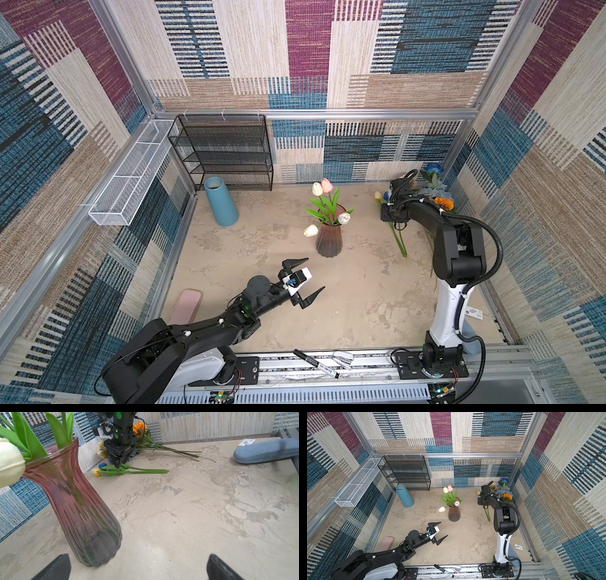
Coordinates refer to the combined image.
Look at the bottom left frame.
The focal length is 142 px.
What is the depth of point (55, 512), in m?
0.231
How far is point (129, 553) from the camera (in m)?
0.283
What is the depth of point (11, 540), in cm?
42.8
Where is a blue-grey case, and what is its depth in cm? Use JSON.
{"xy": [271, 450], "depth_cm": 36.8}
